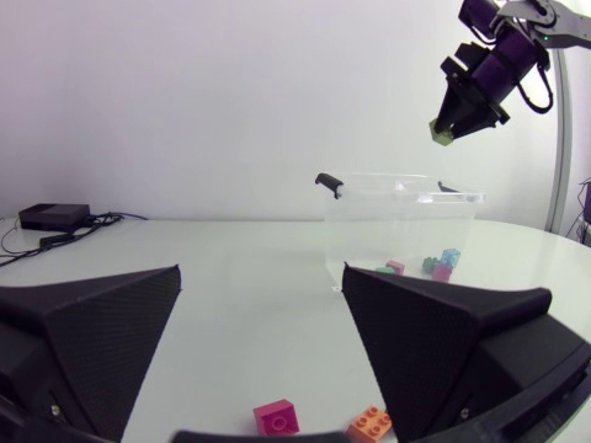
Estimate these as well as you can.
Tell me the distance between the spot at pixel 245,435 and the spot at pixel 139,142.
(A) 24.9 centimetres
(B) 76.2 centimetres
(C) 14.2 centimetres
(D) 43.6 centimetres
B
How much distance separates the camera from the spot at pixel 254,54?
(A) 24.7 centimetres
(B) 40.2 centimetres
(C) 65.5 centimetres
C
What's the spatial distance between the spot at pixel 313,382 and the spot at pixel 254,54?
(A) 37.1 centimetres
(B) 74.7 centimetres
B
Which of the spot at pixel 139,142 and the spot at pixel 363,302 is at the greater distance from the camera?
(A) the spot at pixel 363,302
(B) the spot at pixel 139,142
B
